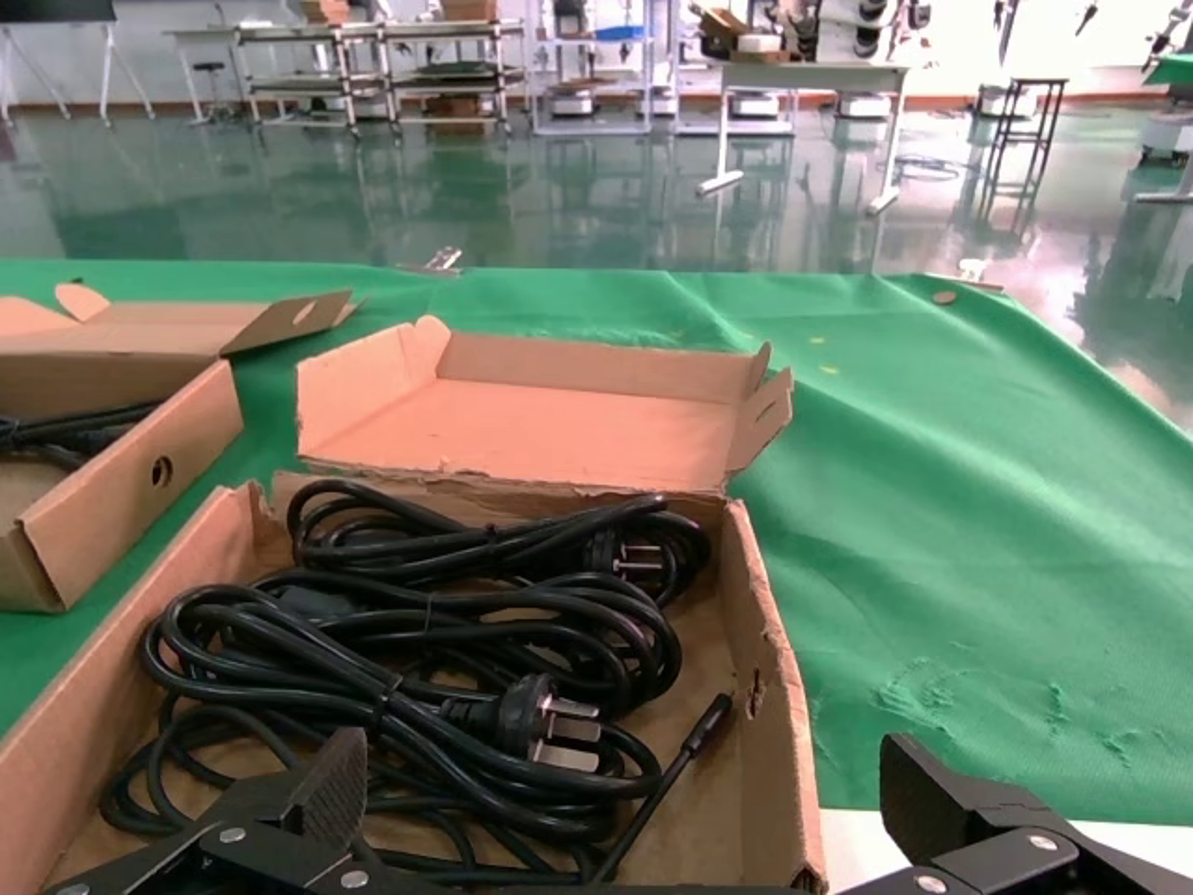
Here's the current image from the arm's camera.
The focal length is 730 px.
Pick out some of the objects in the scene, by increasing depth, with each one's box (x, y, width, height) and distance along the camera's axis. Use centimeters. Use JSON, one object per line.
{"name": "black power cable", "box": [101, 481, 628, 405], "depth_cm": 29.7}
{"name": "open cardboard box", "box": [0, 283, 354, 329], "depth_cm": 33.6}
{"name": "open cardboard box", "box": [0, 319, 826, 574], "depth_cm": 44.7}
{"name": "black power cable", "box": [0, 401, 160, 71], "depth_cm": 45.5}
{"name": "black metal stool", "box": [992, 78, 76, 105], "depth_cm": 395.3}
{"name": "white metal shelf", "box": [675, 116, 121, 22], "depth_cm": 407.9}
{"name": "white metal shelf", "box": [235, 24, 142, 19], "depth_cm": 408.0}
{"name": "white metal shelf", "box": [246, 73, 136, 22], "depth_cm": 435.0}
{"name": "whiteboard stand", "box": [99, 24, 56, 103], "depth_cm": 472.7}

